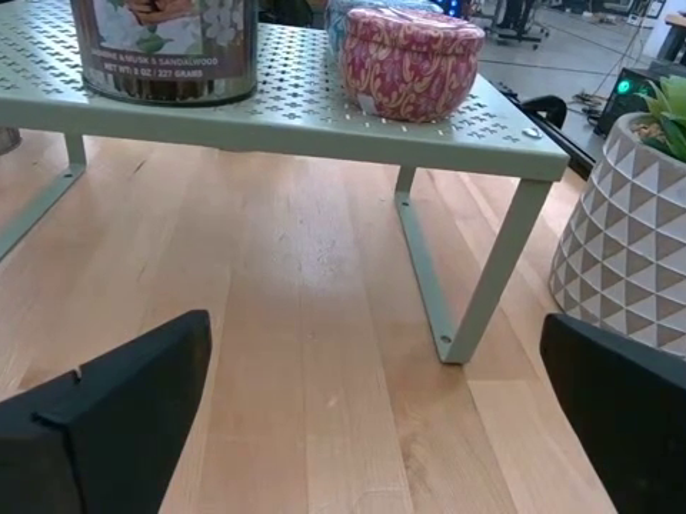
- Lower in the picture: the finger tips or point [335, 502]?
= point [335, 502]
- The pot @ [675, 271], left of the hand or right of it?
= right
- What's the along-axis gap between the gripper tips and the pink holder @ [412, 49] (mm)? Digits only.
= 106
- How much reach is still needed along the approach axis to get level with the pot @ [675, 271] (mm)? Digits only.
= 142
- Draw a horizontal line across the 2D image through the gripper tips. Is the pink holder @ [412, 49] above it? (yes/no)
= yes
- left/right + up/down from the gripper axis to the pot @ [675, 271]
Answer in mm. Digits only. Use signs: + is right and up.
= (176, -41)
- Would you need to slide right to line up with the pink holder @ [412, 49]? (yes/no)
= yes
